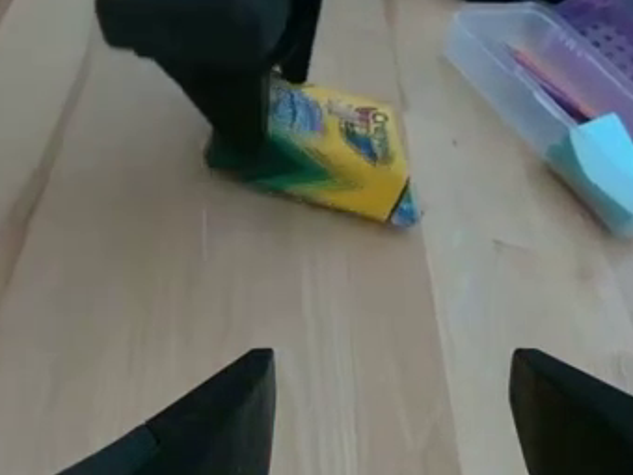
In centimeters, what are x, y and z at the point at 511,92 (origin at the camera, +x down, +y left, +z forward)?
(-10.4, -14.0, 43.5)

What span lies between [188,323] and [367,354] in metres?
0.079

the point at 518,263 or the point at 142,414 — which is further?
the point at 518,263

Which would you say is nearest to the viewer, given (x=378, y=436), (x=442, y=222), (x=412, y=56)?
(x=378, y=436)

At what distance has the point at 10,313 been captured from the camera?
21.9 centimetres

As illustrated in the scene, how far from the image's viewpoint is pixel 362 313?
0.916 feet

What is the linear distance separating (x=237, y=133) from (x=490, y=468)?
179mm

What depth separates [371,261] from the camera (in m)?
0.304

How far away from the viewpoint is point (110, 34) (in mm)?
189

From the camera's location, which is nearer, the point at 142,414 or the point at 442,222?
the point at 142,414

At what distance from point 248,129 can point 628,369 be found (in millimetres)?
242

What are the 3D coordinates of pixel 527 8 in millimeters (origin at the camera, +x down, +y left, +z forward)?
(-194, -179, 514)

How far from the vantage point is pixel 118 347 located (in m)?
0.226

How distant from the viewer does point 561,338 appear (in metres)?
0.320

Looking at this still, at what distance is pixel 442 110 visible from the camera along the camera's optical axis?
42.4 centimetres

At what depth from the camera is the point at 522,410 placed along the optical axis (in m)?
0.099

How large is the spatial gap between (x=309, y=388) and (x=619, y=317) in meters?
0.212

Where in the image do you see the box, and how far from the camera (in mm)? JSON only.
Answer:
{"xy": [334, 142], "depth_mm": 291}
